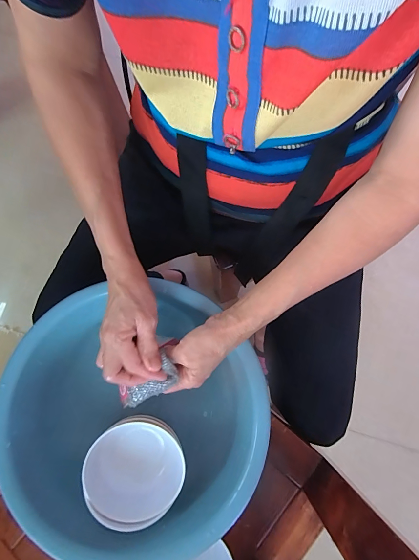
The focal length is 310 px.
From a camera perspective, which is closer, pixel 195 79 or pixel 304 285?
pixel 195 79

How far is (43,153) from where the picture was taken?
1.217 metres

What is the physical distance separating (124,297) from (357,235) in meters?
0.237

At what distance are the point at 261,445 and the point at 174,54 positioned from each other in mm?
392

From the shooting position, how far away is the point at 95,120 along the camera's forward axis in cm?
32.1

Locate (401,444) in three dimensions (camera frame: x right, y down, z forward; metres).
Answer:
(0.552, 0.473, 0.866)

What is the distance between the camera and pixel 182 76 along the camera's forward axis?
255 mm

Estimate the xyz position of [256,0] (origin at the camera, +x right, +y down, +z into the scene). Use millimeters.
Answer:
(29, -169, 185)

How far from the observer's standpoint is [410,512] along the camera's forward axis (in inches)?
31.51

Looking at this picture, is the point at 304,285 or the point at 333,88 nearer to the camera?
the point at 333,88

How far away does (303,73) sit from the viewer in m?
0.193

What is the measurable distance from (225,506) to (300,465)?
0.153m

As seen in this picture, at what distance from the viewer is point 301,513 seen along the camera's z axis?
0.432 meters

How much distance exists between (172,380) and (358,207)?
10.25 inches

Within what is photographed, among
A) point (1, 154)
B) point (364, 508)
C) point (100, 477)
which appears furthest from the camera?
point (1, 154)

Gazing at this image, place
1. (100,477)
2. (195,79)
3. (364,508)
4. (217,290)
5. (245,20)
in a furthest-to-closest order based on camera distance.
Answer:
(217,290) > (100,477) > (364,508) > (195,79) > (245,20)

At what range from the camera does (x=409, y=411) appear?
898mm

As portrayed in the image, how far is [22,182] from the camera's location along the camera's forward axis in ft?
3.808

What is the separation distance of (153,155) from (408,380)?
0.980m

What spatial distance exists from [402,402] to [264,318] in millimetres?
863

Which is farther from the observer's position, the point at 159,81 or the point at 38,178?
the point at 38,178

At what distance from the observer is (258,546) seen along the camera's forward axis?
427 millimetres

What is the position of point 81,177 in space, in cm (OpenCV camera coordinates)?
(-13.3, -10.6, 32.2)
